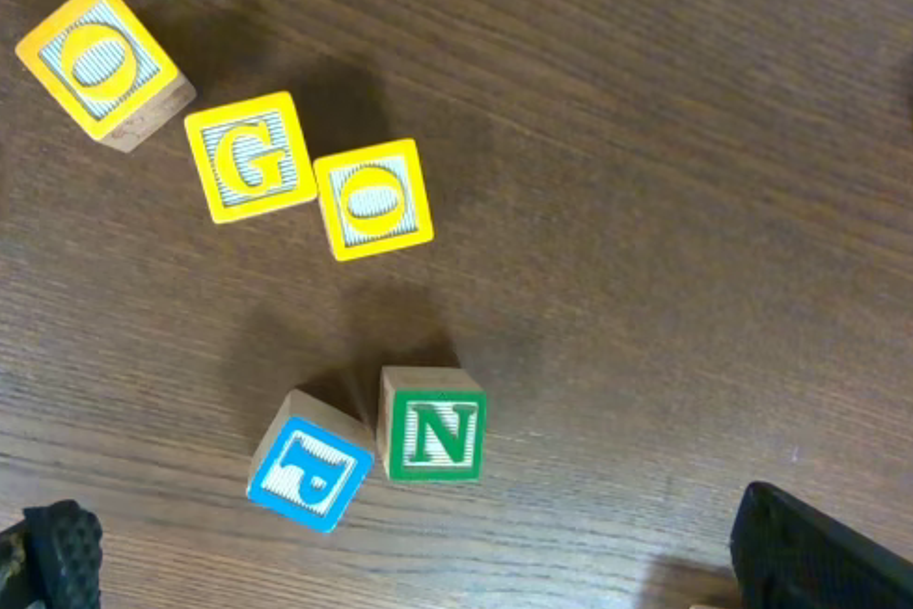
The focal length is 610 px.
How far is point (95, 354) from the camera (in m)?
0.20
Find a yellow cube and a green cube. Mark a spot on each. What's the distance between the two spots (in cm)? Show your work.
Yellow cube: pixel (373, 202), depth ≈ 17.5 cm
Green cube: pixel (431, 427), depth ≈ 18.9 cm
Difference in the image plane ≈ 7.0 cm
Depth difference = 18.9 - 17.5 = 1.4 cm
Straight-line distance = √(difference in the image plane² + depth difference²) = √(7.0² + 1.4²) = 7.1 cm
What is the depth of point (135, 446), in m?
0.21
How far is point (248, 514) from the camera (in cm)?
21.7
